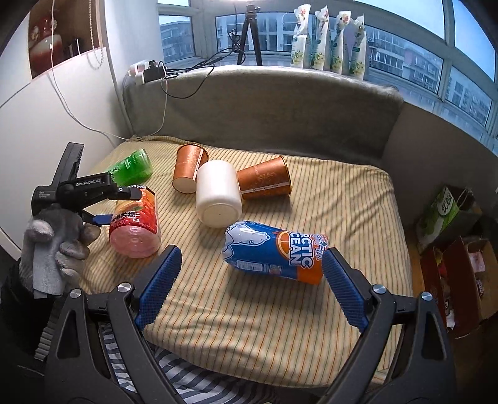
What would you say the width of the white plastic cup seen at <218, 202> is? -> Roughly 6.7 cm.
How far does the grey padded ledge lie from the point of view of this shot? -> Roughly 42.8 cm.
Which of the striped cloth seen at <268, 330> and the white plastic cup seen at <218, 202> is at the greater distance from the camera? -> The white plastic cup.
